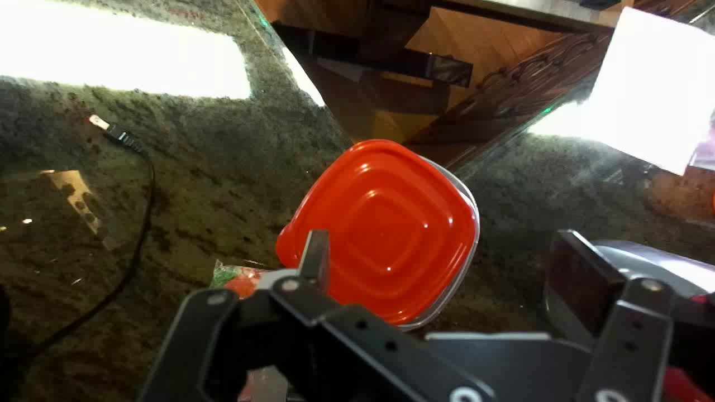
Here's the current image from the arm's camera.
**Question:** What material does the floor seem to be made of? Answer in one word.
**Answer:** Wood

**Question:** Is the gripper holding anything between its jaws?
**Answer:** Nothing between the jaws

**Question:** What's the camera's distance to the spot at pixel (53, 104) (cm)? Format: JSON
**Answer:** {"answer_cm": 42.8}

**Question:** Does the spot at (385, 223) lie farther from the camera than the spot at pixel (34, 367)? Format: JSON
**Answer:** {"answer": false}

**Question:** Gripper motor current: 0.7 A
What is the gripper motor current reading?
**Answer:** The gripper motor current is 0.7 A.

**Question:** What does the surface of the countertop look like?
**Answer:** It is dark and mottled, with brownish and greenish speckles and a glossy shine.

